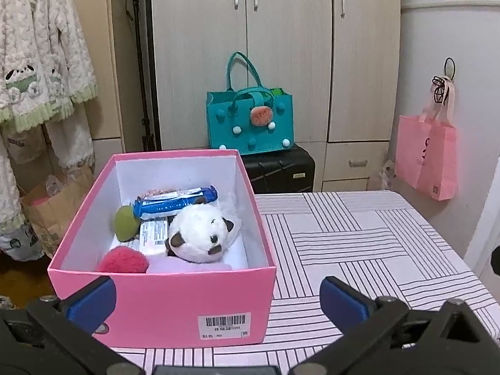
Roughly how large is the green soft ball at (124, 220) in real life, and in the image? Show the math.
True size ≈ 5.2 cm
Edge pixels: (118, 208), (133, 239)
Size in the image = √((133 - 118)² + (239 - 208)²) = 34 px
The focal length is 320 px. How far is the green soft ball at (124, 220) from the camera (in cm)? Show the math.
Distance = focal length · true size / size in the image = 320 · 5.2 / 34 = 48.9 cm
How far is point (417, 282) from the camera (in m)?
0.375
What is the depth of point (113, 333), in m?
0.294
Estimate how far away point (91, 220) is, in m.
0.383
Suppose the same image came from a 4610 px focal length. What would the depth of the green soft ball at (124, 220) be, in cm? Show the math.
Distance = focal length · true size / size in the image = 4610 · 5.2 / 34 = 705.1 cm
